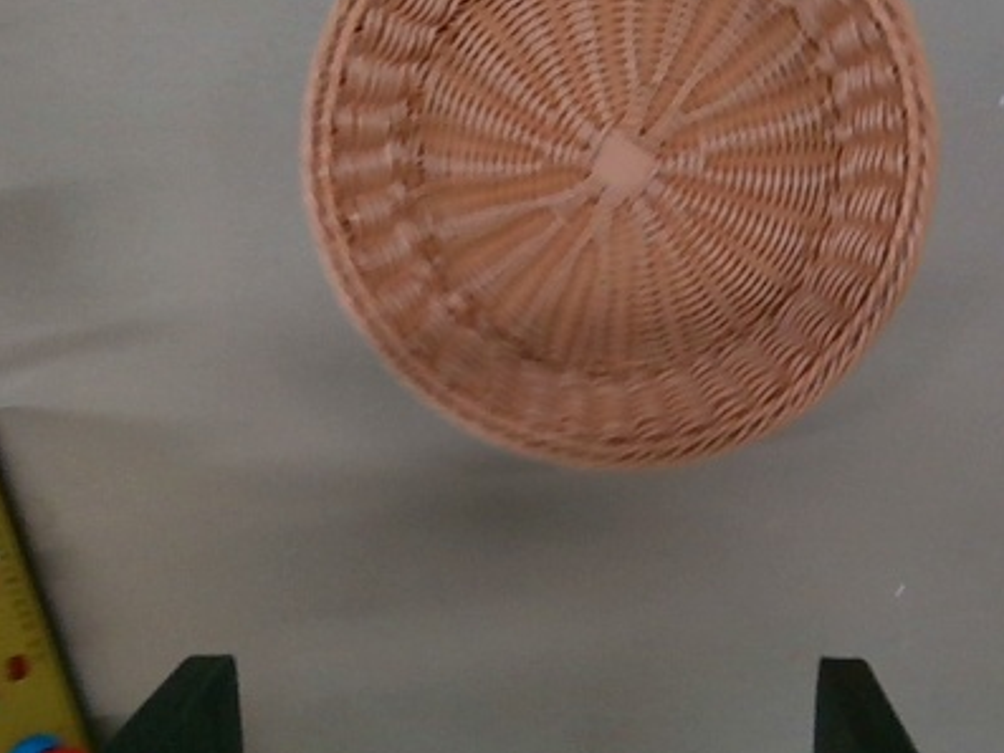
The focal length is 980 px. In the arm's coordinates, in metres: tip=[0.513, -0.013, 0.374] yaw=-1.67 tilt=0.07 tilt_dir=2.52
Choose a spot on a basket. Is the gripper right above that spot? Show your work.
Basket: pixel (620, 145)
Going straight down, the gripper lands at: (604, 305)
Error right in the image ≈ 0.010 m
Error up in the image ≈ 0.082 m
Image right, in the arm's axes = (cos(yaw), sin(yaw)) = (cos(-1.67), sin(-1.67)) = (-0.099, -0.995)
Image up, in the arm's axes = (-sin(yaw), cos(yaw)) = (0.995, -0.099)
Move = error right * image right + error up * image up = 0.010 * (-0.099, -0.995) + 0.082 * (0.995, -0.099) = (0.081, -0.018) m
New position = tip + move = (0.513, -0.013) + (0.081, -0.018) = (0.594, -0.031) m
Length of the move = sqrt(0.081^2 + (-0.018)^2) = 0.083 m
Lined up (within 0.02 m)? 0.083 >= 0.02, so no
